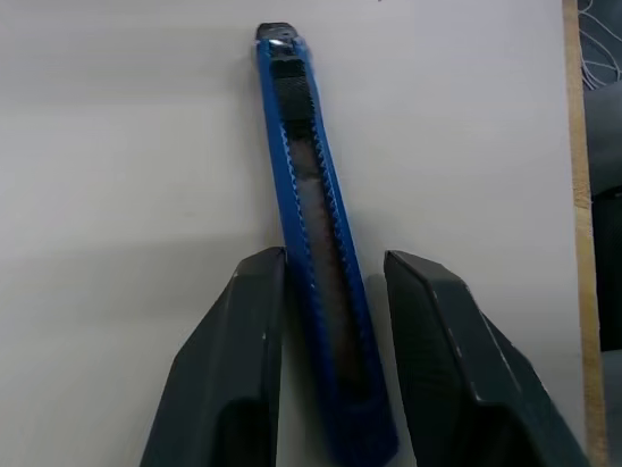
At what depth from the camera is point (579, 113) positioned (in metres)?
0.132

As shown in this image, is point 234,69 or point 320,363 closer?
point 320,363

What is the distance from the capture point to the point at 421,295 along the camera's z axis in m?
0.080

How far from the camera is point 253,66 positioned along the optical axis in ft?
0.404

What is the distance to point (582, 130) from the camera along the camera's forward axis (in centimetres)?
12.9

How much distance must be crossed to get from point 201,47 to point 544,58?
0.103m

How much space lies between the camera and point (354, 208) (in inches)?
4.35

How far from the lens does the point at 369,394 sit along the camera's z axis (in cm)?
8.7

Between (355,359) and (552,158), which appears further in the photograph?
(552,158)

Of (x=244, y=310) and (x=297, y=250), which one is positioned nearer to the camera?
(x=244, y=310)

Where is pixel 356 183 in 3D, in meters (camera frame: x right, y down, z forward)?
(0.011, -0.013, 0.113)

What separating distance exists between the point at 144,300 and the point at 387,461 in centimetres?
6.1

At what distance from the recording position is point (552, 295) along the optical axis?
0.107 metres

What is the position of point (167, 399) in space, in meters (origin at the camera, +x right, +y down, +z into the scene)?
(-0.020, 0.023, 0.062)

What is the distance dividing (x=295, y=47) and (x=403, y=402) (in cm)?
9.2

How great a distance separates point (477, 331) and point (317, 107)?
0.223 ft

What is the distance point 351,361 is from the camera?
8.9cm

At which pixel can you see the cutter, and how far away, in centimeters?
[294, 134], 10.8 centimeters
